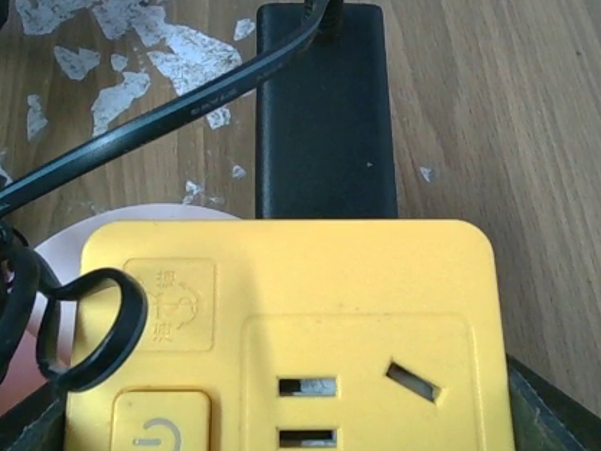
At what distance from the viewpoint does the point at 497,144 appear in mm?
191

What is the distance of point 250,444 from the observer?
7.2 centimetres

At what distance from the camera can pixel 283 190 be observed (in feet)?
0.325

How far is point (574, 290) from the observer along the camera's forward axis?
0.572ft

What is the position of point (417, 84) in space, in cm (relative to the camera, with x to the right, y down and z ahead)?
(4.1, -5.0, 19.8)

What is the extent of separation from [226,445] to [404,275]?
32 millimetres

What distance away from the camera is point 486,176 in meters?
0.187

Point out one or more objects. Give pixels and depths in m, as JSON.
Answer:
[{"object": "black plug block", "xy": [320, 115], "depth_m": 0.103}, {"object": "yellow socket cube", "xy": [291, 375], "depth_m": 0.075}]

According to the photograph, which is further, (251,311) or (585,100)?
(585,100)

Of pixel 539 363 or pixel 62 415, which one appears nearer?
pixel 62 415

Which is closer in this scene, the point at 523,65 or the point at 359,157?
the point at 359,157

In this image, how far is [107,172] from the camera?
0.185m

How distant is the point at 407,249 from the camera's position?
80 millimetres

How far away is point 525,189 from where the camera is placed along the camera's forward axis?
0.609ft

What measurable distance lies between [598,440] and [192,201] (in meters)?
0.139

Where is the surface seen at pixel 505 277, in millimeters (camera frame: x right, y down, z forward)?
(63, 16, 176)

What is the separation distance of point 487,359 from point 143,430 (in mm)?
46

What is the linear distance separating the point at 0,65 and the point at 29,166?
0.045 metres
